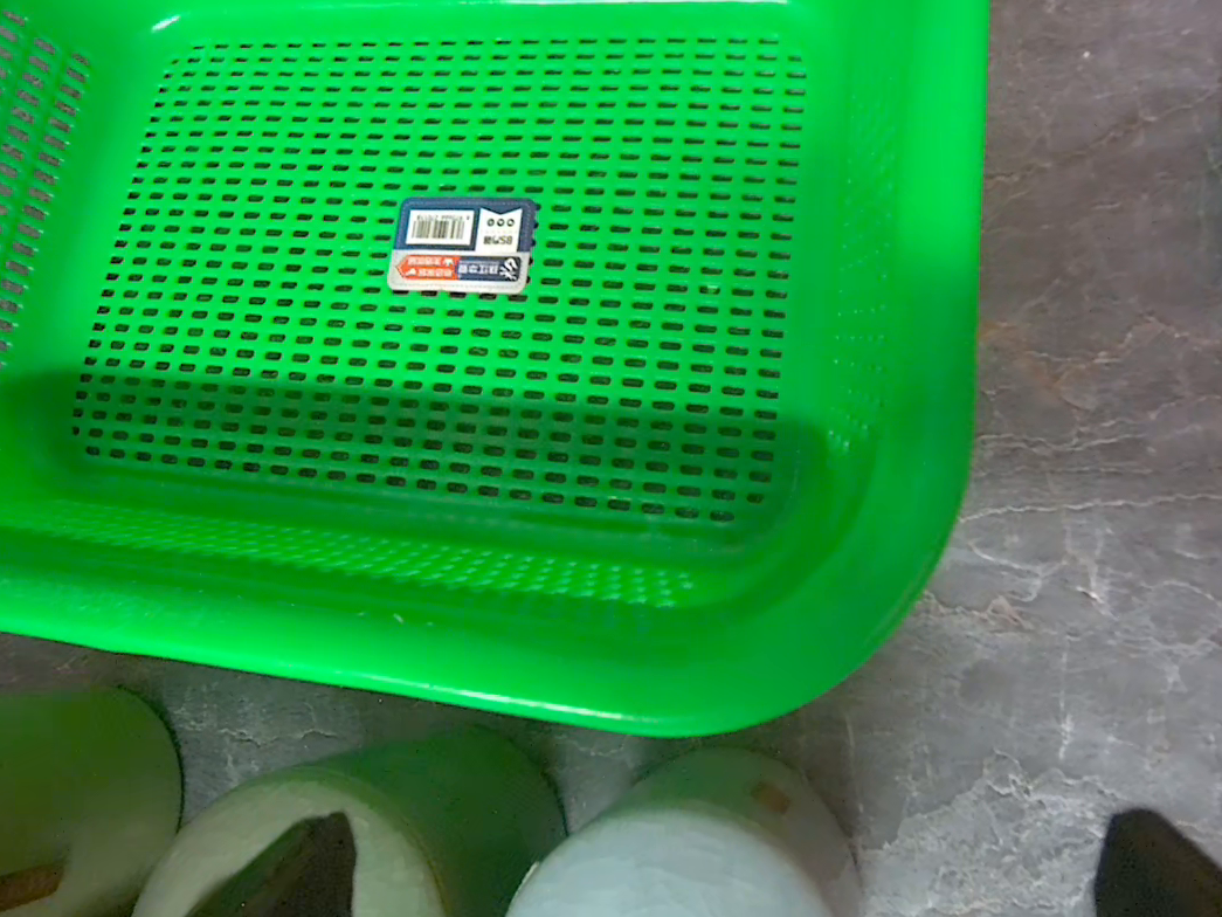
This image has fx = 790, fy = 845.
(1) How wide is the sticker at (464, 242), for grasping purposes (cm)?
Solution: 3.4 centimeters
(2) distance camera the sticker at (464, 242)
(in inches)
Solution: 11.7 inches
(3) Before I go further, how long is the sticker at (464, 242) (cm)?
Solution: 5.6 centimeters
